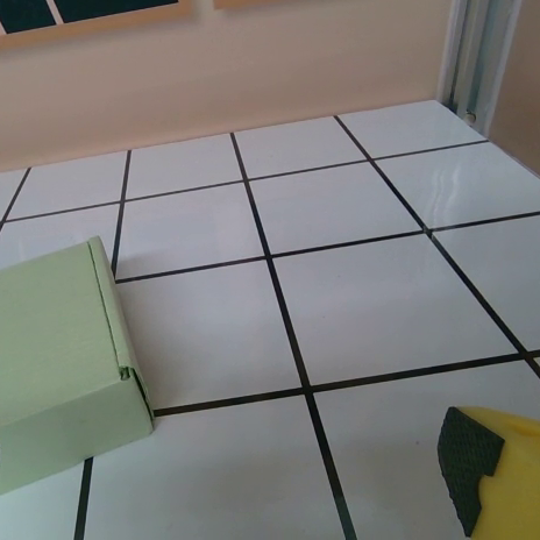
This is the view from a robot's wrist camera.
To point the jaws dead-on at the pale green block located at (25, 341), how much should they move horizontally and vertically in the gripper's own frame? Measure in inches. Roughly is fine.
Left: 3 inches; down: 2 inches.
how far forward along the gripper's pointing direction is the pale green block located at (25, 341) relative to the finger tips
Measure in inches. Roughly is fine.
Roughly 4 inches.
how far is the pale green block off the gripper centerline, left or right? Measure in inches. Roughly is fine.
Left: 3 inches.
